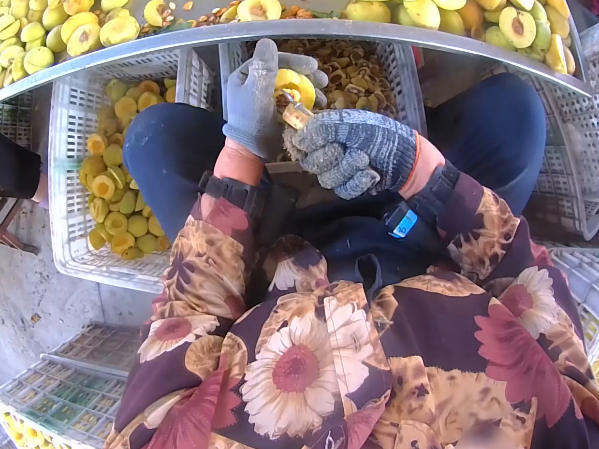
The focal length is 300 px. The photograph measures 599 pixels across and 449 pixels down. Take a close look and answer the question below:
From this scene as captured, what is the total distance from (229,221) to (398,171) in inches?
7.04

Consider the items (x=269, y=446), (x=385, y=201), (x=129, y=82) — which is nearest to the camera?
(x=269, y=446)

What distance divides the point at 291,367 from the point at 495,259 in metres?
0.221

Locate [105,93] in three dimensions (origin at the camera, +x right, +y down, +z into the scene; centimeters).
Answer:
(-53.7, -37.6, 65.1)

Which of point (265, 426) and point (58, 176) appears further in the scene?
point (58, 176)

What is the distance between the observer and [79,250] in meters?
0.609

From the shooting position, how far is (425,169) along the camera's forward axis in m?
0.272

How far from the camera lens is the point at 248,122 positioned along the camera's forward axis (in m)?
0.280

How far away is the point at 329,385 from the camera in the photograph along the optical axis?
0.174 meters

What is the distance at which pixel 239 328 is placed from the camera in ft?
0.856

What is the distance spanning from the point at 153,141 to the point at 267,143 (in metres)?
0.136

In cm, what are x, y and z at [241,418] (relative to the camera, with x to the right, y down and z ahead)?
(-3.2, 12.7, 16.2)

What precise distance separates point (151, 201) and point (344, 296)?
0.266 metres

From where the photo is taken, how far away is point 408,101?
0.499 m

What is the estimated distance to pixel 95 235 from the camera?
659 millimetres

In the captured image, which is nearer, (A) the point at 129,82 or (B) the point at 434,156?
(B) the point at 434,156

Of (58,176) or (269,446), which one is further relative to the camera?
(58,176)

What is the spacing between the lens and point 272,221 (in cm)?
33.5

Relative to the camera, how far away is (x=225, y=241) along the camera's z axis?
12.05 inches

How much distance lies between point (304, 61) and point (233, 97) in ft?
0.270

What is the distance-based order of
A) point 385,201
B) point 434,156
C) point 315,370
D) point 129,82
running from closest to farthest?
1. point 315,370
2. point 434,156
3. point 385,201
4. point 129,82

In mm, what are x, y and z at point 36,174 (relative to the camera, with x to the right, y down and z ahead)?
(-824, -155, 660)

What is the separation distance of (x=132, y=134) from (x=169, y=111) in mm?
55
